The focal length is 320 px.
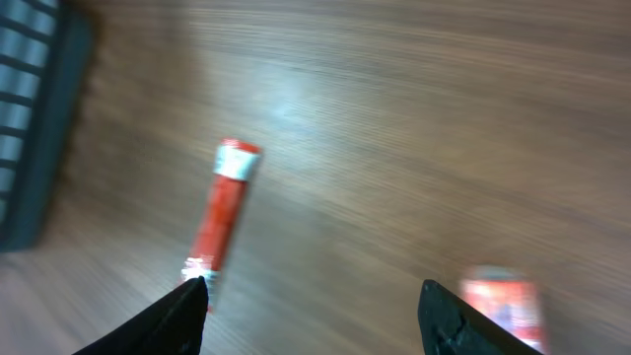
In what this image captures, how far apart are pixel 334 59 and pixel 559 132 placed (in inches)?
6.39

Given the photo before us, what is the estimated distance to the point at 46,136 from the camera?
38.0 cm

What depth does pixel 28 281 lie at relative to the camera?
1.324 feet

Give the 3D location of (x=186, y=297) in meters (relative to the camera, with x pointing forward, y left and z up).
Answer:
(0.080, 0.032, -0.030)

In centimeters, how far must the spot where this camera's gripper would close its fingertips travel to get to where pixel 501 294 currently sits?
11.2

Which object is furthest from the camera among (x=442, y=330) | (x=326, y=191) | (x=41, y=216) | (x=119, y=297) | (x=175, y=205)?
(x=41, y=216)

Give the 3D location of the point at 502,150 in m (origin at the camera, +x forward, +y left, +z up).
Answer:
(0.204, -0.122, 0.017)

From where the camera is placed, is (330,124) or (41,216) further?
(41,216)

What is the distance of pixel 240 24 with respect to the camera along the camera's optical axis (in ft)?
0.984

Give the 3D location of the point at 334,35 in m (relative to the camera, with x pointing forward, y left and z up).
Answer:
(0.259, -0.018, 0.115)

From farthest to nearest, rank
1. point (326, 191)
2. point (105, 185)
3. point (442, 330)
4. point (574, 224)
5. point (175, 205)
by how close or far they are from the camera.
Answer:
point (105, 185)
point (175, 205)
point (326, 191)
point (574, 224)
point (442, 330)

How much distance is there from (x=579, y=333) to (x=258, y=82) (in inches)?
11.21

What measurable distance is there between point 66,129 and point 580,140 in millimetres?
512

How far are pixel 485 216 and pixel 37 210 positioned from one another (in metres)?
0.489

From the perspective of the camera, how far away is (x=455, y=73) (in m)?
0.220

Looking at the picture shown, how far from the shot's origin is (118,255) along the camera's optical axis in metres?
0.339

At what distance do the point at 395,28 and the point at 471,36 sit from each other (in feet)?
0.177

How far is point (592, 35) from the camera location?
191 mm

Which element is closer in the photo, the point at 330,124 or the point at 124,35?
the point at 330,124

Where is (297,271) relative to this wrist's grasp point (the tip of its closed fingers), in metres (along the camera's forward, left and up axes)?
(0.160, 0.012, -0.041)

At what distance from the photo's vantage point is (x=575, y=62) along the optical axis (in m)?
0.193

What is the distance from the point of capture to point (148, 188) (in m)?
0.330

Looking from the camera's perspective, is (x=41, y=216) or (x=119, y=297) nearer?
(x=119, y=297)

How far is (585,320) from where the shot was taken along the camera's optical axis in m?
0.181

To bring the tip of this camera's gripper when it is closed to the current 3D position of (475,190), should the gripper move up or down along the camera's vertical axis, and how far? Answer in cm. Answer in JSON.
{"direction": "up", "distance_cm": 2.6}

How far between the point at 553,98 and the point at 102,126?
0.431m

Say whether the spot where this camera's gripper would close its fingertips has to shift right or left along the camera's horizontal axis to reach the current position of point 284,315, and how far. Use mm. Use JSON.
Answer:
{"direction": "left", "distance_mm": 22}
